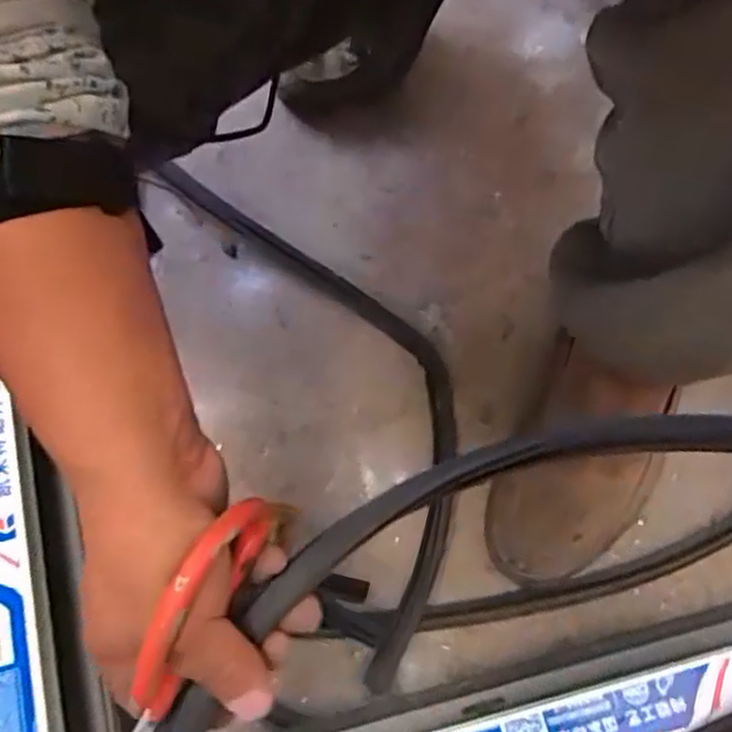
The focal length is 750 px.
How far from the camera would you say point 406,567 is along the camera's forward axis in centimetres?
53.8

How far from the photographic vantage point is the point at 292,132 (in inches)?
27.17

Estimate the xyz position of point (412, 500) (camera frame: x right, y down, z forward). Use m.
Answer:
(0.022, 0.063, 0.347)

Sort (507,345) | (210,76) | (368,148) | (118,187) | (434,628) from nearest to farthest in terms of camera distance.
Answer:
(118,187), (210,76), (434,628), (507,345), (368,148)

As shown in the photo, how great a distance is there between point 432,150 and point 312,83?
123mm

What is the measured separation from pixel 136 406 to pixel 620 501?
1.171 ft

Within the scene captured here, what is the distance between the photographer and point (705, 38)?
0.205 metres

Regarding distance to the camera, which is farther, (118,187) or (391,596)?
(391,596)

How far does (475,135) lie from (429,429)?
0.286 m

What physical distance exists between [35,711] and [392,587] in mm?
239

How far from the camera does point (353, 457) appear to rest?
1.916 feet

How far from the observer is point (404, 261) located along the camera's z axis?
2.144ft

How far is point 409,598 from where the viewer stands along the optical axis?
0.529 meters

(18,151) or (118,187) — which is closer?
(18,151)

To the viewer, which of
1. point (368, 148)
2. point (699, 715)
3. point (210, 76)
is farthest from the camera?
point (368, 148)

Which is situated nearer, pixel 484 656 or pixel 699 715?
pixel 699 715

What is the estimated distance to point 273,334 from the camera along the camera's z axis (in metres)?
0.633

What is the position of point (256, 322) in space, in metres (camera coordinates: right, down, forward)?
(-0.092, -0.036, 0.636)

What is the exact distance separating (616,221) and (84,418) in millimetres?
260

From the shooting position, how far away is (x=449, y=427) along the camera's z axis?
574 mm

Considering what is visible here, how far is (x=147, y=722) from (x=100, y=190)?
22.4cm

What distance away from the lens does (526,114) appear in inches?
27.01

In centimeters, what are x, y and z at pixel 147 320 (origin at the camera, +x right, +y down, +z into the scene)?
(-8.9, -1.8, 30.8)
